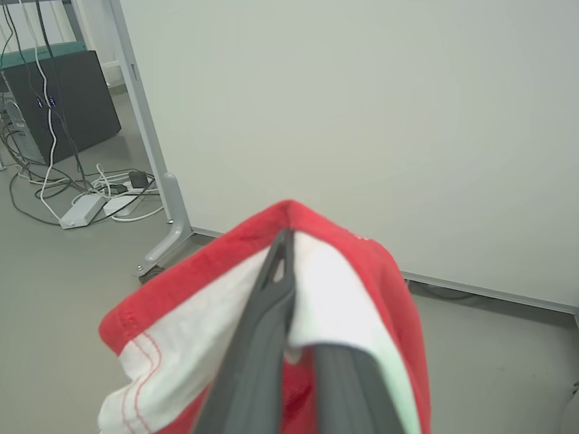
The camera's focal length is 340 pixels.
From this photo, how wide is the black computer tower?
55.9 cm
As seen in the photo, which lies farther from the camera: the garment or the black computer tower?
the black computer tower
Measure the straight-line distance from the garment seen at (168, 328) to the black computer tower seen at (79, 97).
212.2 cm
